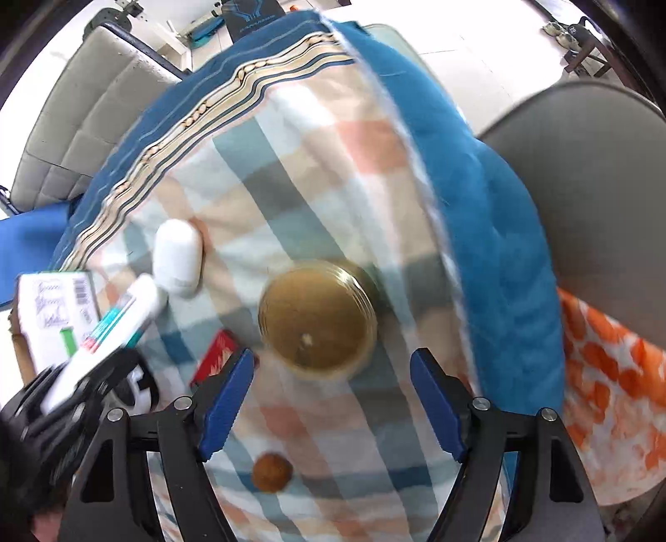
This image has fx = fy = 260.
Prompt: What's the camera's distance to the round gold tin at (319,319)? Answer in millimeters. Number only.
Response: 117

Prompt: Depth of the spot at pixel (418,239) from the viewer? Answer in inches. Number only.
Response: 4.6

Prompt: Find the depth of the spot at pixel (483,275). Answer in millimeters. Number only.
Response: 117

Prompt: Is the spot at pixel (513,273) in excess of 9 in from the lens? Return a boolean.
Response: false

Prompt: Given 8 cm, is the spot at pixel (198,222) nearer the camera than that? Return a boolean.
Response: false

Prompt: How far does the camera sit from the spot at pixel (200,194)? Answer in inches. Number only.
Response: 5.8

